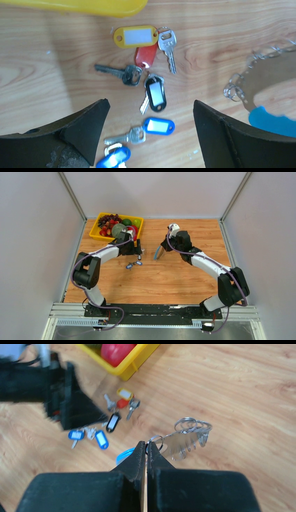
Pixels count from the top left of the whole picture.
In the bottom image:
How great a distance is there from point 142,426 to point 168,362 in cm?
16.4

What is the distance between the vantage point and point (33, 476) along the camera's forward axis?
1.227 feet

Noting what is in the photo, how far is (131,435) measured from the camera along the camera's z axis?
0.33m

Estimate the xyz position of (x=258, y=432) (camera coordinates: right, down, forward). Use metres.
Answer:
(0.201, 0.010, 0.266)

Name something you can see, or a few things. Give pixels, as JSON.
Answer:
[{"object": "keyring", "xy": [188, 431]}]

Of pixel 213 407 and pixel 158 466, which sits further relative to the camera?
pixel 213 407

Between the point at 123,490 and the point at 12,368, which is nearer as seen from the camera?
the point at 123,490

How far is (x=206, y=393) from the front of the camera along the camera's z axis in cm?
30.8

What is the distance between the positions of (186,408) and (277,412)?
6.21 inches

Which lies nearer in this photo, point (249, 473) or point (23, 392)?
point (23, 392)

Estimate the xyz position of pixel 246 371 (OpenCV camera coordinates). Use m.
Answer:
(0.201, -0.111, 0.297)

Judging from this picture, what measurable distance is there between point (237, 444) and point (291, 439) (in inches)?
3.22

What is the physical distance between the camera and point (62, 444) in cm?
37.4

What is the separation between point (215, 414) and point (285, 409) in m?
0.12

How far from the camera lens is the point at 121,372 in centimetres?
31.3

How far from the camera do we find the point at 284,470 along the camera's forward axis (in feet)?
0.80

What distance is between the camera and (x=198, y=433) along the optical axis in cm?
28.2

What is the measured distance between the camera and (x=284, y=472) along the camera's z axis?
0.794 feet
